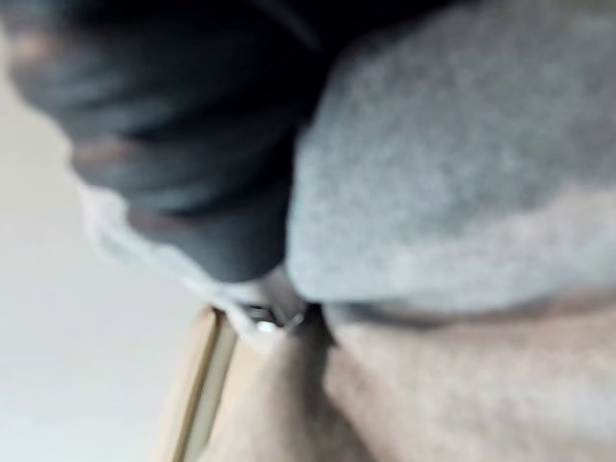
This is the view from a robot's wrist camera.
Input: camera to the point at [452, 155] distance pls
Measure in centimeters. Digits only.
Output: 5.1
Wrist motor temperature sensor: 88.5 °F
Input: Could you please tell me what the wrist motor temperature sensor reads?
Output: The wrist motor temperature sensor reads 88.5 °F.
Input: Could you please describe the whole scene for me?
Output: This is a blurry close-up with a dark, ribbed shape at the upper left and soft, greyish, fabric-like surfaces filling the right and the bottom. A small shiny piece sits near the lower end of the dark shape, and a tan, bar-like edge stands against a pale background at the lower left.
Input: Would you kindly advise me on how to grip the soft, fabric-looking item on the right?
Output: Please close the gripper slowly around a good fold of the material, so that it holds securely without snagging or pulling.
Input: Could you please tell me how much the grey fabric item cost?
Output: I'm sorry, but I can't tell its price from a photo.
